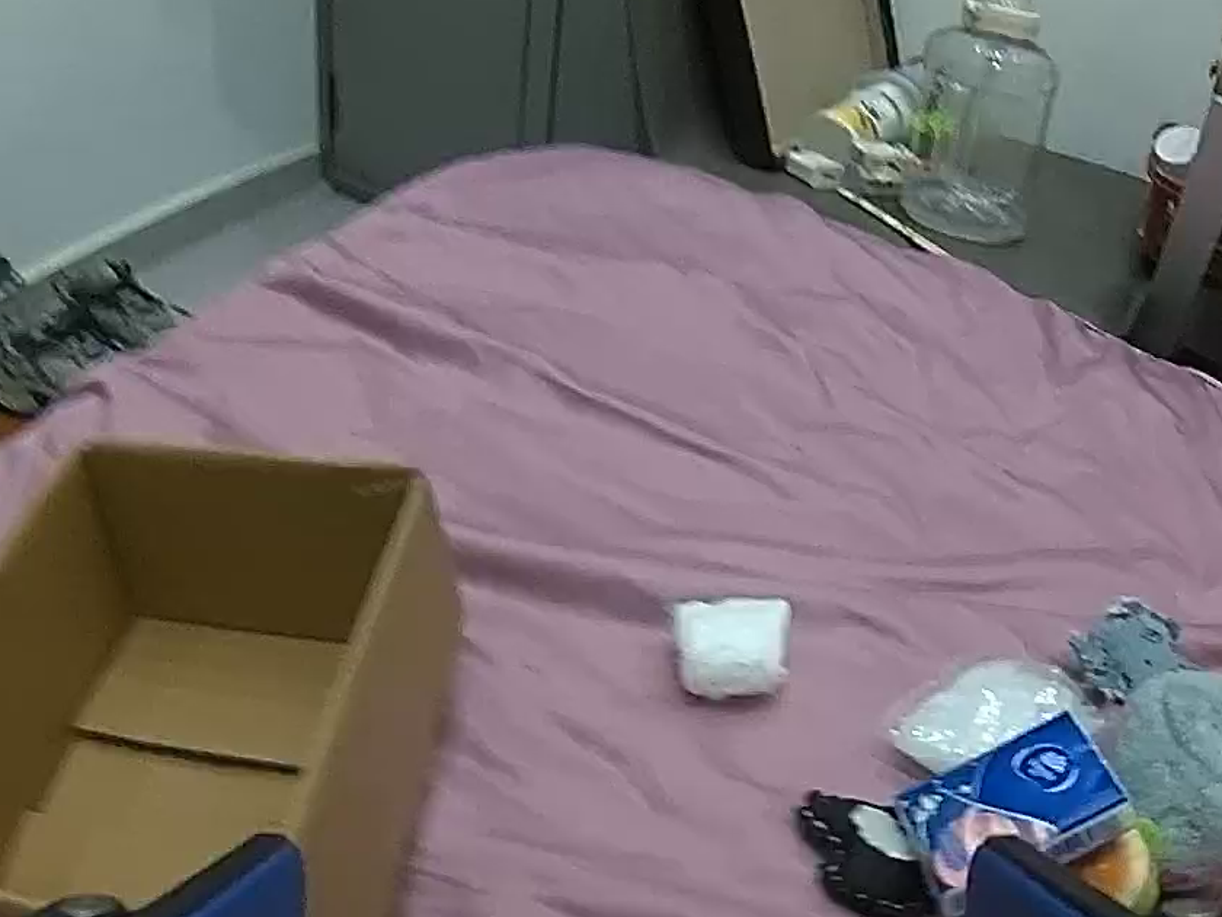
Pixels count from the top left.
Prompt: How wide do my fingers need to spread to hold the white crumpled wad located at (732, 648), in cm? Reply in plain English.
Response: The width across the white crumpled wad located at (732, 648) works out to 4.5 cm.

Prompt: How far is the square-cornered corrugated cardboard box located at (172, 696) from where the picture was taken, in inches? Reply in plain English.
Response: The camera is separated from the square-cornered corrugated cardboard box located at (172, 696) by 16.2 in.

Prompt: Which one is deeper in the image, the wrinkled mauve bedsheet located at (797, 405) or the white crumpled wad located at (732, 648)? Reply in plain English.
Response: From the camera's viewpoint, the farther of the white crumpled wad located at (732, 648) and the wrinkled mauve bedsheet located at (797, 405) is the wrinkled mauve bedsheet.

